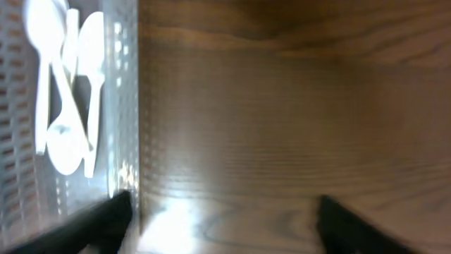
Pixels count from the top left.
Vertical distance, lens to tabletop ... 9.9 inches
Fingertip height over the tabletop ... 6.5 inches
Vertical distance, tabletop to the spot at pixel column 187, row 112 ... 0.0 inches
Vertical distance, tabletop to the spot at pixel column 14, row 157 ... 1.2 inches
